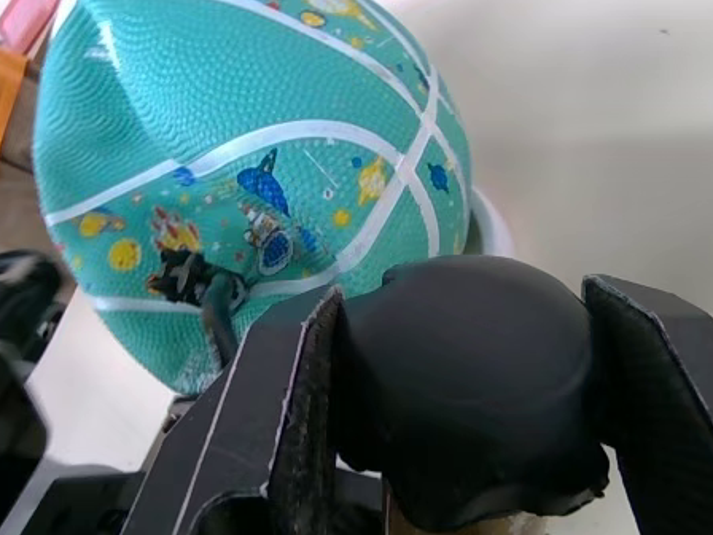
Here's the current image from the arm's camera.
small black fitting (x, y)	[188, 274]
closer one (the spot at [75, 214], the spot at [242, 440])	the spot at [242, 440]
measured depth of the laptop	not in view
